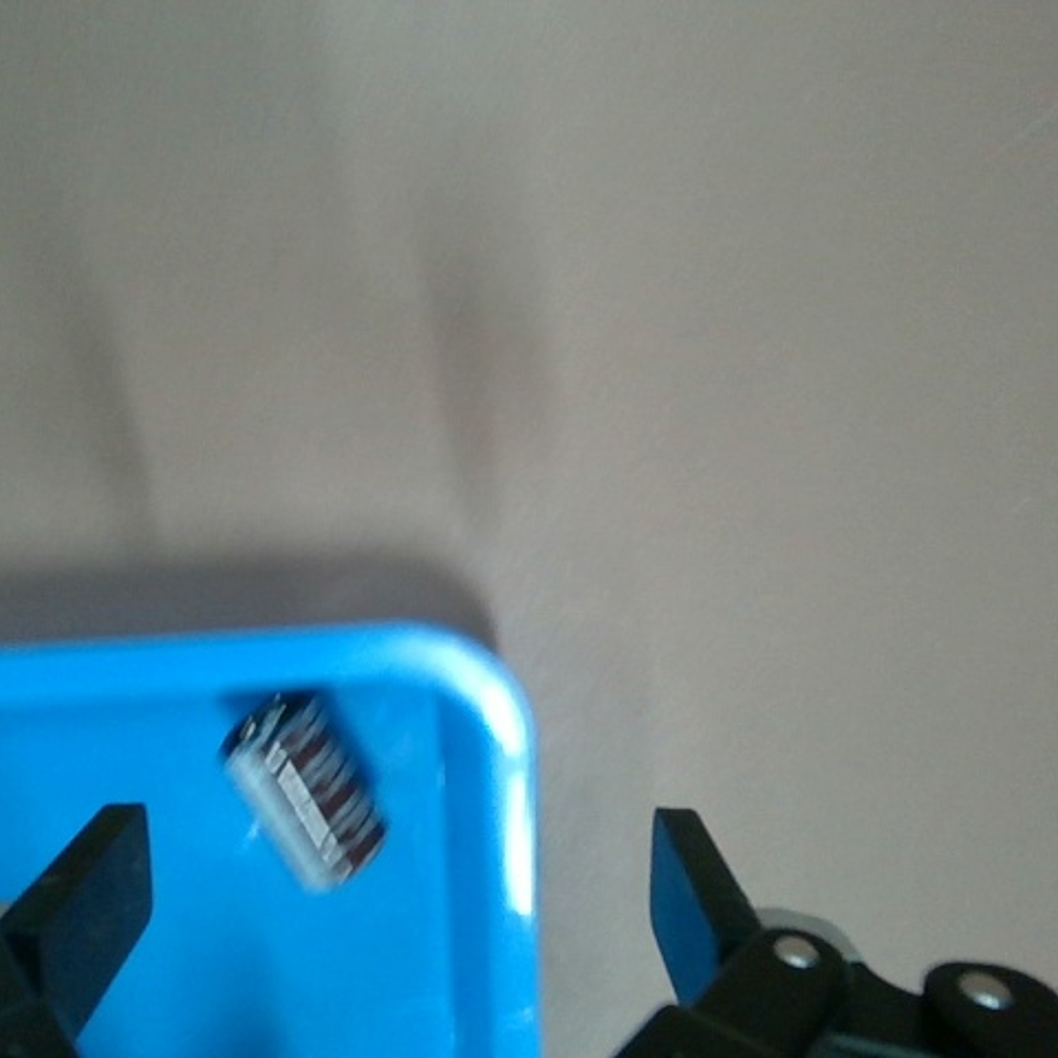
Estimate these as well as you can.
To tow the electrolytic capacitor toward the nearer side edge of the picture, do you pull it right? no
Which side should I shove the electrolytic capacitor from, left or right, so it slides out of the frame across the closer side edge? right
